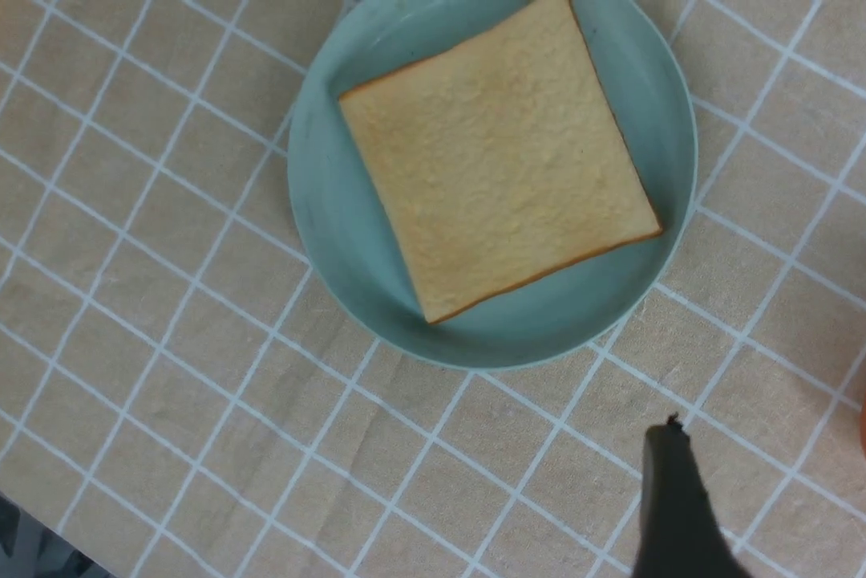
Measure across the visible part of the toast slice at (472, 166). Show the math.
Physical size ≈ 11.0 cm
Opposite edges: (381, 203), (610, 111)
Size in the image = sqrt((610 - 381)^2 + (203 - 111)^2) = 247 px
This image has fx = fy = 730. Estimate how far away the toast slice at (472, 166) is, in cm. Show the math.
Distance = focal length * physical size / size in the image = 730 * 11.0 / 247 = 32.5 cm
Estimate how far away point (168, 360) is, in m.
0.37
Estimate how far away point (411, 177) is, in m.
0.33
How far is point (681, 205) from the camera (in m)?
0.33
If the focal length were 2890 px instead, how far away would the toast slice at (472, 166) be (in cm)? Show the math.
Distance = focal length * physical size / size in the image = 2890 * 11.0 / 247 = 128.7 cm
